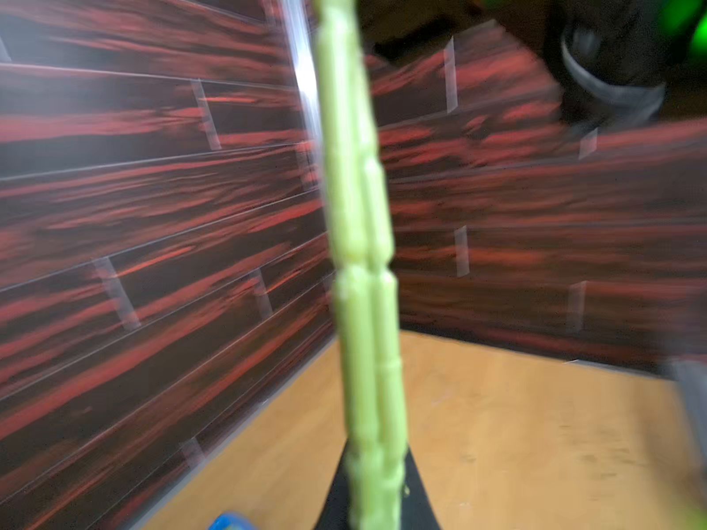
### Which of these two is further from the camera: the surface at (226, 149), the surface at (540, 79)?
It would be the surface at (226, 149).

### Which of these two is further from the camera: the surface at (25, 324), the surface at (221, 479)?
It would be the surface at (221, 479).

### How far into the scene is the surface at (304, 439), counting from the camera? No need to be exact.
The camera is 0.54 m from the surface at (304, 439).

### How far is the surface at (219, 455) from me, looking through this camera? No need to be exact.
Looks like 0.56 m.

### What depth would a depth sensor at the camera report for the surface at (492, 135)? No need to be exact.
Somewhere near 0.53 m.

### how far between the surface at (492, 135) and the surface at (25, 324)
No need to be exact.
I'd say 0.73 m.

